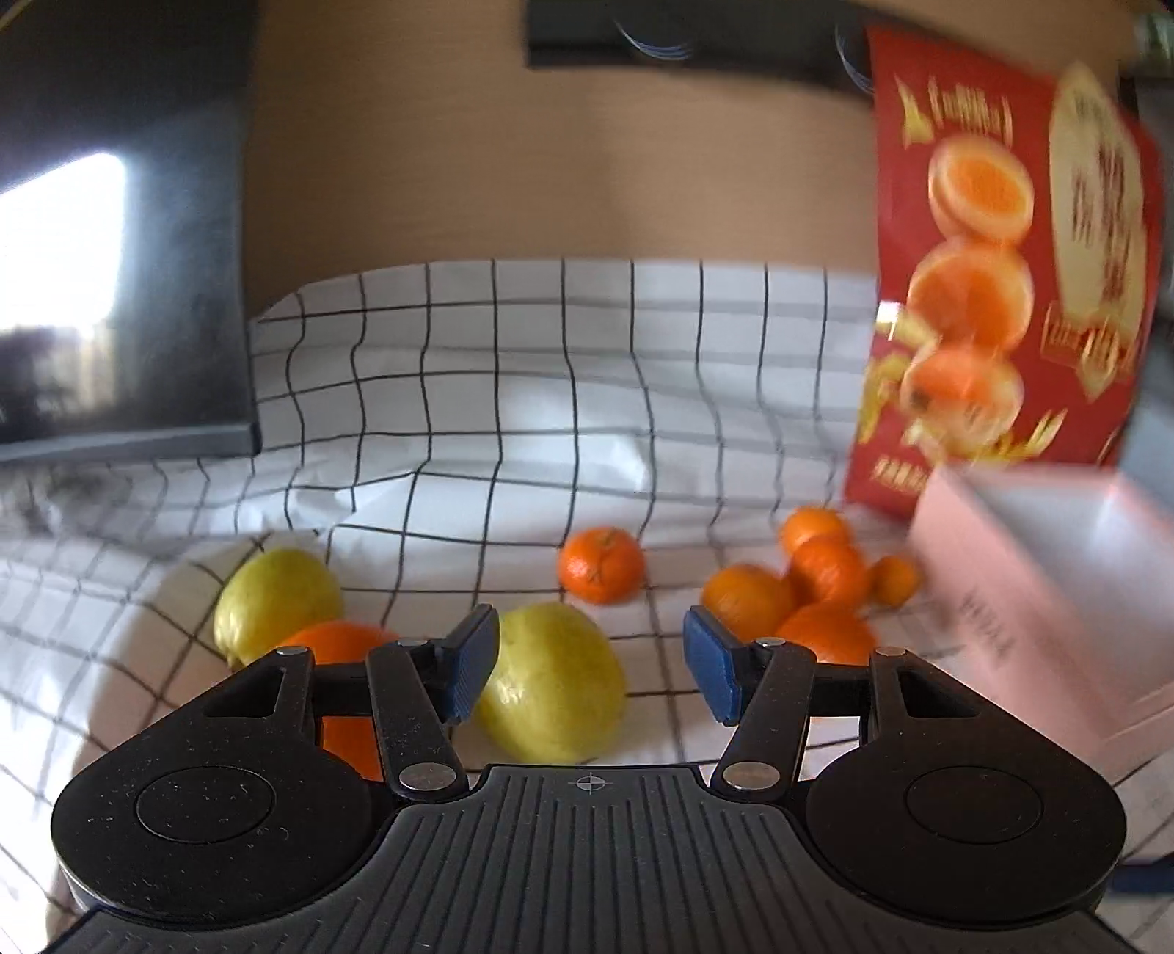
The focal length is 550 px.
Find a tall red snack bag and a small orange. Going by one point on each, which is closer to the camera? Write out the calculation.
Tall red snack bag: at (976, 160), depth ≈ 22.9 cm
Small orange: at (601, 564), depth ≈ 26.9 cm
Depths: 22.9 < 26.9
Closer: tall red snack bag
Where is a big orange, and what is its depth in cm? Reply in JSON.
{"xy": [320, 637], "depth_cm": 17.0}
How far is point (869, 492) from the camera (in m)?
0.354
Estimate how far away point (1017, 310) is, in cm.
25.3
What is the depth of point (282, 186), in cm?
30.4
